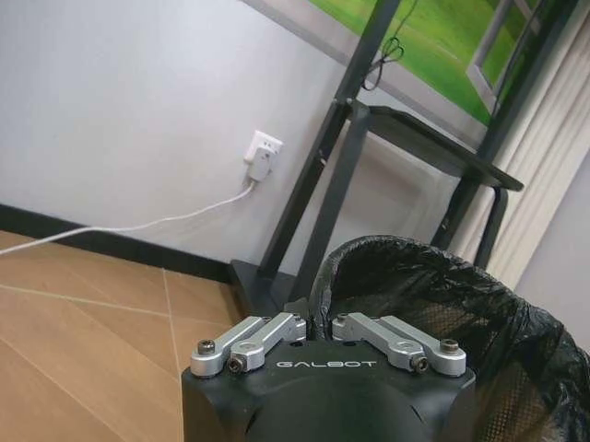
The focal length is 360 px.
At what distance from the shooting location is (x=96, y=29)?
74.9 centimetres

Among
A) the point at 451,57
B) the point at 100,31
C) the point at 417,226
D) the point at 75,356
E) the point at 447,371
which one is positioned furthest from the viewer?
the point at 417,226

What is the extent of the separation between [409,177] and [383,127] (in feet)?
1.10

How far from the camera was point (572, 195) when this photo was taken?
4.254 feet

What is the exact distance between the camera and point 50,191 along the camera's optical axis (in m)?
0.81

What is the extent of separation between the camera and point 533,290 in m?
1.32

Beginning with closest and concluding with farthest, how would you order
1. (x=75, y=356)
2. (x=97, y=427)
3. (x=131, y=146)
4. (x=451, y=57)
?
(x=97, y=427), (x=75, y=356), (x=131, y=146), (x=451, y=57)

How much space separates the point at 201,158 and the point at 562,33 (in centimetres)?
113.4

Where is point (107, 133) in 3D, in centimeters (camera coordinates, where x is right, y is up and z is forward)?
(-43.0, 21.2, 82.1)

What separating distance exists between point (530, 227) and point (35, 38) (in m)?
1.50

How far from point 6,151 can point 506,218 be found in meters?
1.41

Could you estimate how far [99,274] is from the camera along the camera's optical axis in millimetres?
800

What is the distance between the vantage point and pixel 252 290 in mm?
852

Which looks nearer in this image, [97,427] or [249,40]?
[97,427]

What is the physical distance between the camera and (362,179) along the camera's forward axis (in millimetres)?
1120

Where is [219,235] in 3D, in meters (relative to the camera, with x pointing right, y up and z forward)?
(-0.211, -0.025, 1.004)

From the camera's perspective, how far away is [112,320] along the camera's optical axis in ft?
2.20

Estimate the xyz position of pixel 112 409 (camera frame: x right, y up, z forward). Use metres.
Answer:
(-0.251, -0.250, 0.490)

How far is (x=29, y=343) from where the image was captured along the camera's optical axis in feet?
1.76

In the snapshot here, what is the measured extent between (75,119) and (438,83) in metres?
1.00

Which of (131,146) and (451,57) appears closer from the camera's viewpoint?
(131,146)

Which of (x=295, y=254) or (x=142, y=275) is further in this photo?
(x=295, y=254)

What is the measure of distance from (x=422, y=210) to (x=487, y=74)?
0.48 metres
